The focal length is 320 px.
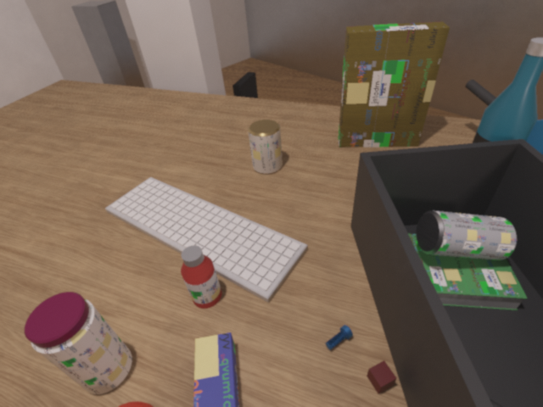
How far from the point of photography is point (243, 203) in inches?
27.83

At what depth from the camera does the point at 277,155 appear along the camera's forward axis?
75.5cm

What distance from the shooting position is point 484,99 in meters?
0.723

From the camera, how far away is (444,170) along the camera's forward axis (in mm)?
534

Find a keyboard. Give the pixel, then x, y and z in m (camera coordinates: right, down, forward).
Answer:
(214, 231), at (-0.111, 0.053, 0.625)

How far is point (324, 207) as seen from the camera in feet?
2.225

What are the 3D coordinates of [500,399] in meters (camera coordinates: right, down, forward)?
(0.279, 0.240, 0.394)

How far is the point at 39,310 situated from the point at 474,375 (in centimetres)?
44.1

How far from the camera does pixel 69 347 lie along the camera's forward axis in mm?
351

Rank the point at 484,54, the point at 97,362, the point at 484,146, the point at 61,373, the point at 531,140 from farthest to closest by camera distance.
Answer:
the point at 484,54, the point at 531,140, the point at 484,146, the point at 61,373, the point at 97,362

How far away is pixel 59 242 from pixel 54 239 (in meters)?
0.019

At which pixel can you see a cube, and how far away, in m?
[381,376], 0.403 m

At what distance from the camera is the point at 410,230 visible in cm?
60.9

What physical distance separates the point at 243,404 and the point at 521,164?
1.779 feet

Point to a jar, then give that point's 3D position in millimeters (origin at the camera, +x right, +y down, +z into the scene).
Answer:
(79, 342), at (-213, 154, 358)

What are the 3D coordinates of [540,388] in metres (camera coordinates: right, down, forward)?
(0.334, 0.230, 0.399)

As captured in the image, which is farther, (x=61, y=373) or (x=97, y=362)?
(x=61, y=373)

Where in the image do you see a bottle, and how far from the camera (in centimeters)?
(200, 277), 47.0 centimeters

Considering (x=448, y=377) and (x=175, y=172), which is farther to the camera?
(x=175, y=172)

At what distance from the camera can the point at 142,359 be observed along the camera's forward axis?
1.526 ft

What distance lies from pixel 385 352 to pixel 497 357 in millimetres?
144
